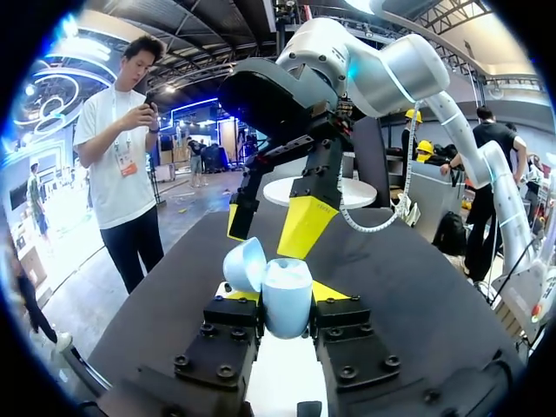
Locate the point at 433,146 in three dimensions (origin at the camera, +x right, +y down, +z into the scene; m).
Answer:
(1.778, -0.804, 1.579)

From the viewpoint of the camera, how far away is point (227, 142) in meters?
5.783

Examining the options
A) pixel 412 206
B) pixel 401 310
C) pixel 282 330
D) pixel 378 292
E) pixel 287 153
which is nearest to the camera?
pixel 282 330

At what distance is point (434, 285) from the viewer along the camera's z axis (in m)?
0.236

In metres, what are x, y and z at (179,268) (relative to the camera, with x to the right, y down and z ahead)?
(-0.225, 0.117, 0.326)

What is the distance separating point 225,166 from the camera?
5.709 metres

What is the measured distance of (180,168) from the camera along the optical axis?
17.534 ft

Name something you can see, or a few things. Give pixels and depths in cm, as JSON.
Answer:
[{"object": "lid-open case", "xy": [287, 300], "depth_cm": 8.2}]

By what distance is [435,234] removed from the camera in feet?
4.794

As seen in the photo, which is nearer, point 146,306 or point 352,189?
point 146,306

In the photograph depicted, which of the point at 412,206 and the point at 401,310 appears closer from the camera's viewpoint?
the point at 401,310

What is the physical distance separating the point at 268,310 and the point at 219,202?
3144mm

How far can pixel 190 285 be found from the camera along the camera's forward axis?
0.922ft

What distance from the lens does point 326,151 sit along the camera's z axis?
0.362 feet

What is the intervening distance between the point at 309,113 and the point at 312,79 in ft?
0.188

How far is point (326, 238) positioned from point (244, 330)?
1.296ft

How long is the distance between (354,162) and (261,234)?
1225 mm

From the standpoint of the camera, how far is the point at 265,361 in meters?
0.154
